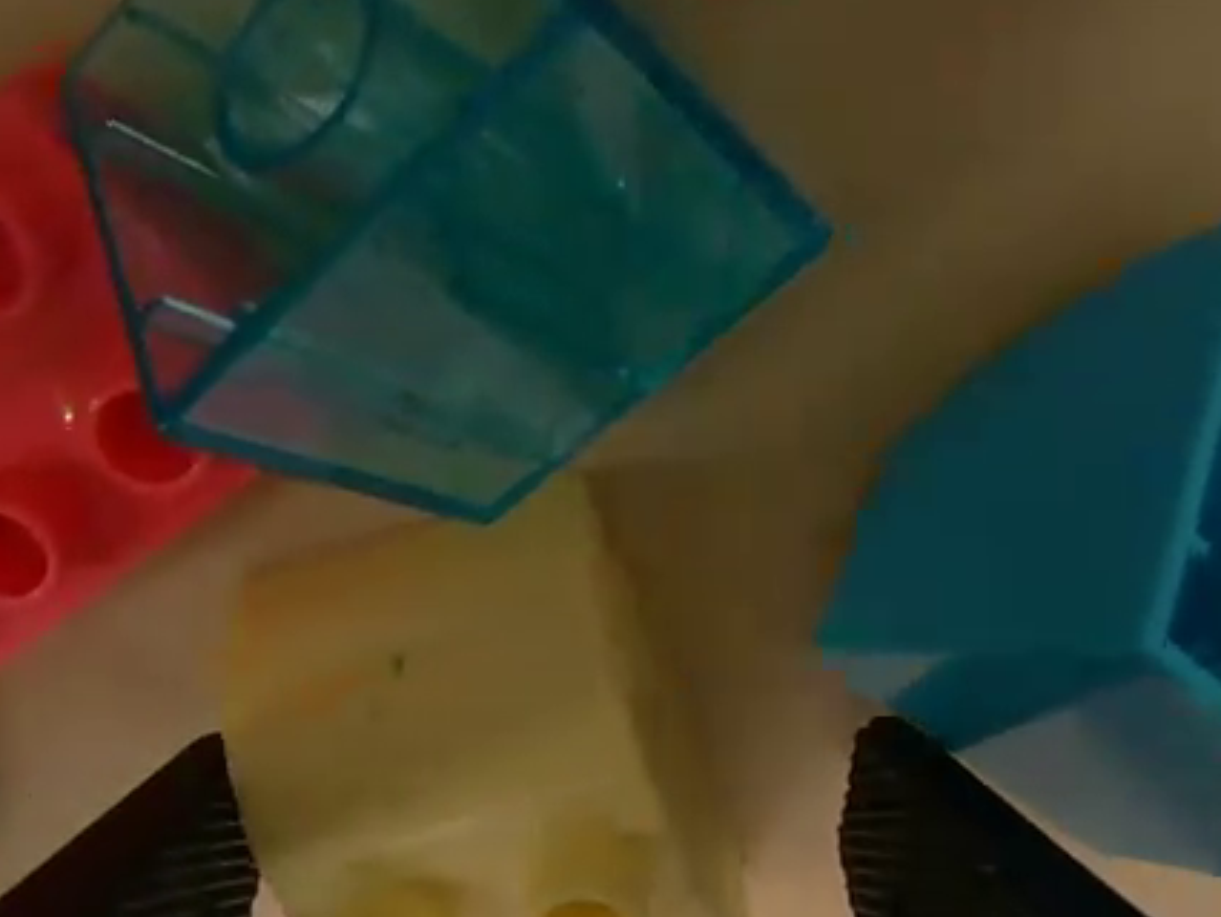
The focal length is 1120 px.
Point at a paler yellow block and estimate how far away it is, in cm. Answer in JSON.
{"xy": [497, 846], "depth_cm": 8.2}
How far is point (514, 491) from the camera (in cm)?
7.7
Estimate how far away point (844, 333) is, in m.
0.087
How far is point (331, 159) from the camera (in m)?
0.065
